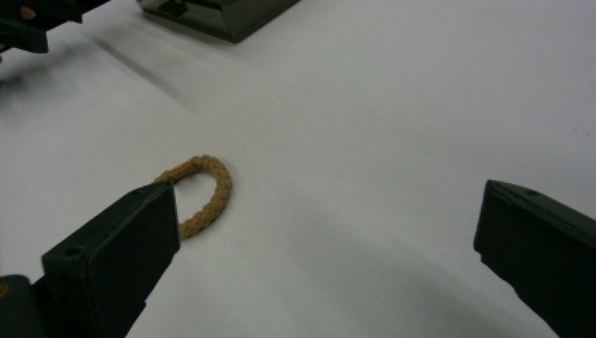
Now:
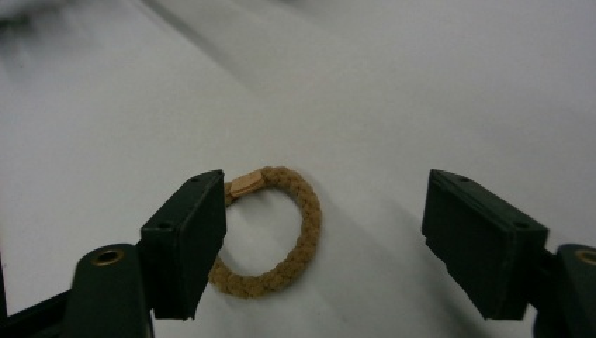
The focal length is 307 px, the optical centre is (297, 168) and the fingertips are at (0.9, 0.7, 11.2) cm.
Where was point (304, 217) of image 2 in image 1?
[217, 183]
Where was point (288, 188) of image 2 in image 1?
[209, 168]
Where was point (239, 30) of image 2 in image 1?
[187, 71]
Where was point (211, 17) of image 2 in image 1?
[167, 64]
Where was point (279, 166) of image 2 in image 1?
[203, 155]
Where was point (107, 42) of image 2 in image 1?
[85, 90]
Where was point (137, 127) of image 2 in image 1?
[106, 146]
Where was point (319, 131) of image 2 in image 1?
[236, 132]
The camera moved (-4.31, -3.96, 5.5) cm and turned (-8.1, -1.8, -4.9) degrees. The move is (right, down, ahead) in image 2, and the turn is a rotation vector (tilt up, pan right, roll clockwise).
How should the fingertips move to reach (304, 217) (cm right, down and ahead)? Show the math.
Match in image 1: (217, 183)
Lens distortion: small
Without the rotation = (217, 183) rotated by (8.1, 1.8, 4.9) degrees = (228, 133)
Shift in y = 133 - 217 = -84 px
Pixels from centre = 133 - 168 = -35 px
Depth = (focal length × move down - pixels from centre × move ahead) / shift = (307 × (-3.96) - (-35) × 5.5) / (-84) = (-1215.72 - (-192.5)) / (-84) = -1023.22 / (-84) = 12.2 cm
Right of the camera = (x - centre x) × depth / focal length = (304 - 297) × 12.2 / 307 = 0.3 cm
Down from the camera = (y - centre y) × depth / focal length = (217 - 168) × 12.2 / 307 = 1.9 cm
From the fingertips = (right, down, depth) - fingertips = (0.3, 1.9, 12.2) - (0.9, 0.7, 11.2) = (-0.6, 1.2, 1.0) cm
Is that point where the fingertips would close? maybe
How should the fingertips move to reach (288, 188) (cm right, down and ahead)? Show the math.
Match in image 1: (209, 168)
Lens distortion: small
Without the rotation = (209, 168) rotated by (8.1, 1.8, 4.9) degrees = (221, 117)
Shift in y = 117 - 188 = -71 px
Pixels from centre = 117 - 168 = -51 px
Depth = (focal length × move down - pixels from centre × move ahead) / shift = (307 × (-3.96) - (-51) × 5.5) / (-71) = (-1215.72 - (-280.5)) / (-71) = -935.22 / (-71) = 13.2 cm
Right of the camera = (x - centre x) × depth / focal length = (288 - 297) × 13.2 / 307 = -0.4 cm
Down from the camera = (y - centre y) × depth / focal length = (188 - 168) × 13.2 / 307 = 0.9 cm
From the fingertips = (right, down, depth) - fingertips = (-0.4, 0.9, 13.2) - (0.9, 0.7, 11.2) = (-1.3, 0.2, 2.0) cm
Is that point where the fingertips would close? no
